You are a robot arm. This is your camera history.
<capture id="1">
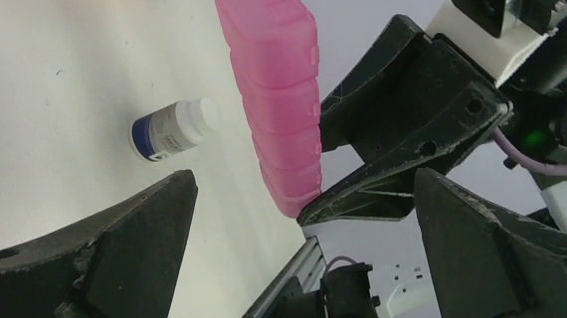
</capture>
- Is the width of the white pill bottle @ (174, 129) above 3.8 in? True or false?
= False.
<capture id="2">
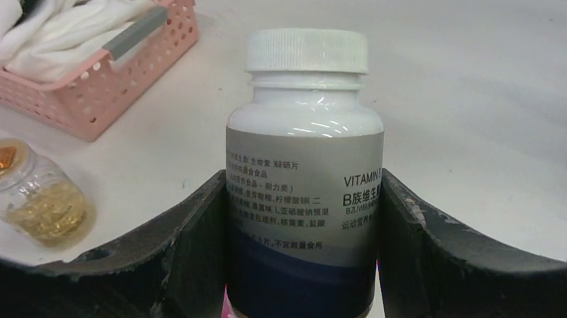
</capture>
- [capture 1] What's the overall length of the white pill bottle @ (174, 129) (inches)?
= 3.6
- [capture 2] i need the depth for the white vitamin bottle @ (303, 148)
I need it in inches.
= 4.0
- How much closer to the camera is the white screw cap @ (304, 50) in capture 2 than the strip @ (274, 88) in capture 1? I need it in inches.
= 1.5
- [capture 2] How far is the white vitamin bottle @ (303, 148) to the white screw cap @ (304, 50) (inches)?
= 1.0
